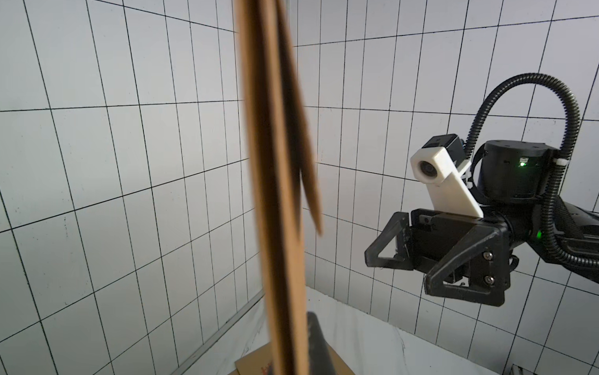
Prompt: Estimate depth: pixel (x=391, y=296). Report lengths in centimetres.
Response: 85.0 cm

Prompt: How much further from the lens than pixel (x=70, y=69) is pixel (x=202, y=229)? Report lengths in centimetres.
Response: 28.8 cm

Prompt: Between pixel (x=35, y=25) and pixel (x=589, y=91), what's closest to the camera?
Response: pixel (x=35, y=25)

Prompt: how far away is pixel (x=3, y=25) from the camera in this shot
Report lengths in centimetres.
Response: 32.8 cm

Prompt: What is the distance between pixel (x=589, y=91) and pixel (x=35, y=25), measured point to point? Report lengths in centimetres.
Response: 92.2 cm

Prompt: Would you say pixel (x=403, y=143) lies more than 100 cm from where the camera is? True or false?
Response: false

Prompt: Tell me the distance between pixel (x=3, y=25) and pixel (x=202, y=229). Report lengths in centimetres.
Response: 48.7 cm

